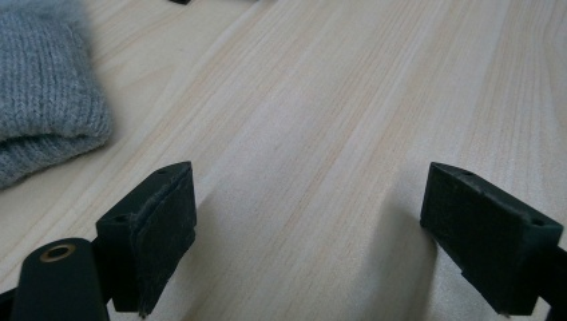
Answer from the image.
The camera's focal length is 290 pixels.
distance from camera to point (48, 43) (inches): 4
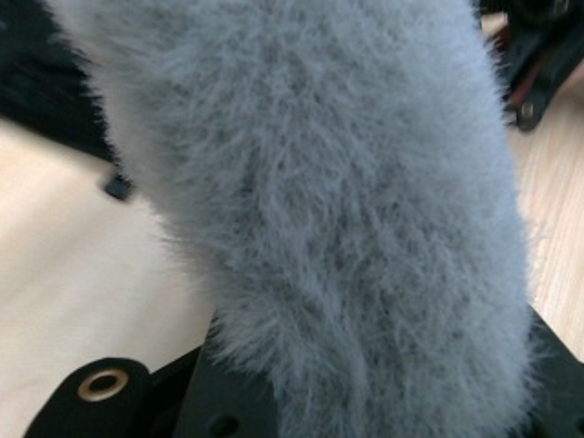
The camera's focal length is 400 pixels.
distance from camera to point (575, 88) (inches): 12
